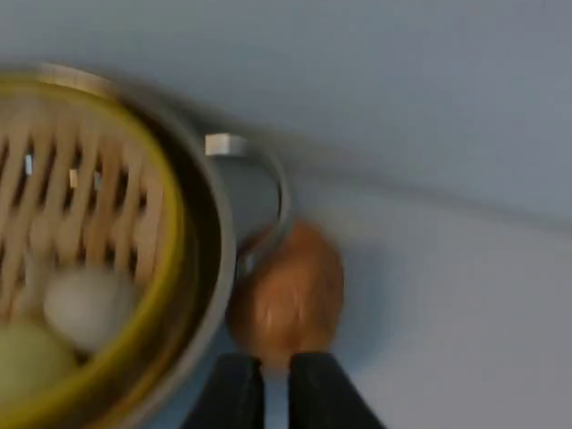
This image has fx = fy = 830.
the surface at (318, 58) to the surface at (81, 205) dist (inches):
5.7
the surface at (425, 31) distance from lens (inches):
15.7
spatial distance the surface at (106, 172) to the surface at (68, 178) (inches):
0.8
